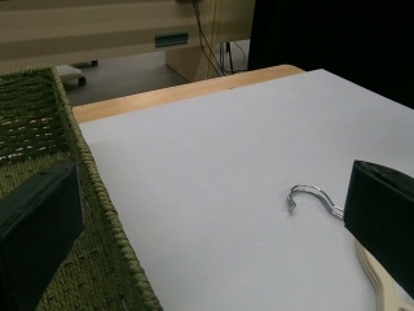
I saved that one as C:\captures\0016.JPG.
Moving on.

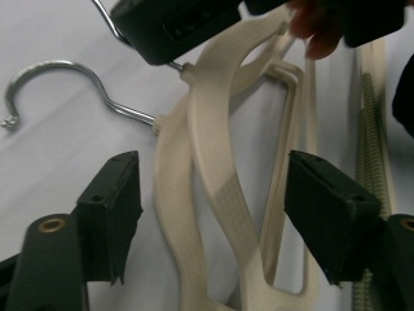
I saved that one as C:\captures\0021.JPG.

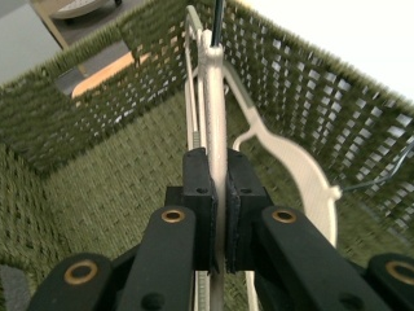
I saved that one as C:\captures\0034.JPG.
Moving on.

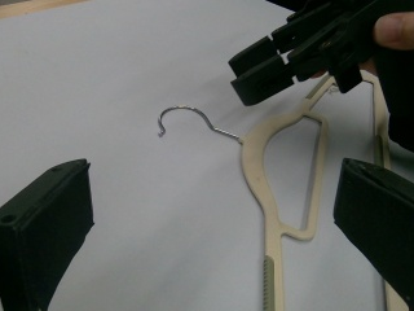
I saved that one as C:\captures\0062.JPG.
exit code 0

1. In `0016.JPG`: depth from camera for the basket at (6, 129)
32.4 cm
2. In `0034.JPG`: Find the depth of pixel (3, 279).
17.2 cm
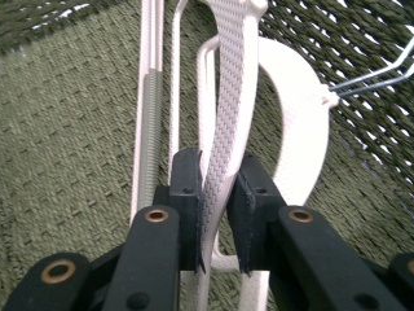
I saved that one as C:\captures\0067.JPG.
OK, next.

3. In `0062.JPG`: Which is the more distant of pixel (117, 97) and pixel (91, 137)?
pixel (117, 97)
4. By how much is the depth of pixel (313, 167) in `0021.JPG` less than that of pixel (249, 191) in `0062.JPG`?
13.5 cm
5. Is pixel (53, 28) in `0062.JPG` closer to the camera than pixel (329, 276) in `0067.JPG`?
no
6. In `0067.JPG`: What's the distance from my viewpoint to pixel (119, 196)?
20.1 cm
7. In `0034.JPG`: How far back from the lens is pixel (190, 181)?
8.6 cm
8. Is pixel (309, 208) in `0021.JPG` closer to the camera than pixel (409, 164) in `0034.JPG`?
yes
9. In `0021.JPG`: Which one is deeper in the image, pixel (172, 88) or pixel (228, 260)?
pixel (172, 88)
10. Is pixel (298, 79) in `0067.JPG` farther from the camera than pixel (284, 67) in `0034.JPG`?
no
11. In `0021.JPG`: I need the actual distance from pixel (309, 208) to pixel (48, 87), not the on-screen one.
14.2 cm
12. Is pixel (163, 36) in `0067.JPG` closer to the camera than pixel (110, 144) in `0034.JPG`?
yes
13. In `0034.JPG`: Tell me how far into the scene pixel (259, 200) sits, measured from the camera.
8.1 cm
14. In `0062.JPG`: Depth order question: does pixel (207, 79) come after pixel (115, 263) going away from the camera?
yes
